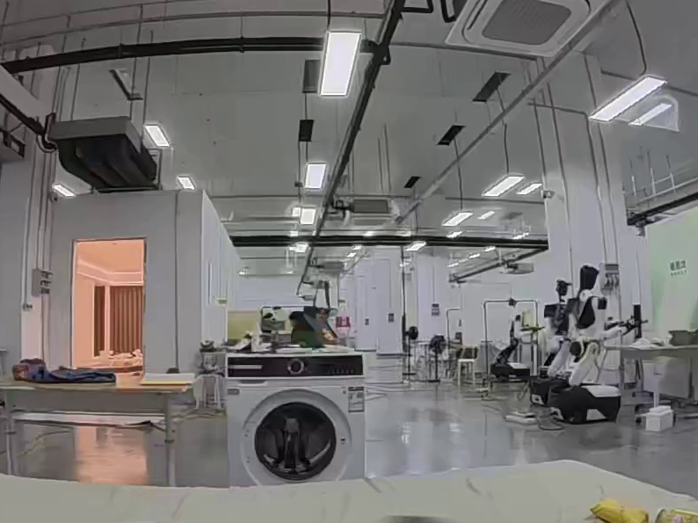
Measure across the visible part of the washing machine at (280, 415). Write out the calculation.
Physical size ≈ 58.3 cm
Edge pixels: (228, 417), (364, 414)
Size in pixels = √((364 − 228)² + (417 − 414)²) = 136 px
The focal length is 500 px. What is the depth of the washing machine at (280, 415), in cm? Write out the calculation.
Distance = focal length × physical size / size in pixels = 500 × 58.3 / 136 = 214.3 cm
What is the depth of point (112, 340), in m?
7.267
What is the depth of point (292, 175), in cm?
1054.1
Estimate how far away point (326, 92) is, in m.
4.909
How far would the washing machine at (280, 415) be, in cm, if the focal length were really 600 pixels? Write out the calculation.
Distance = focal length × physical size / size in pixels = 600 × 58.3 / 136 = 257.2 cm
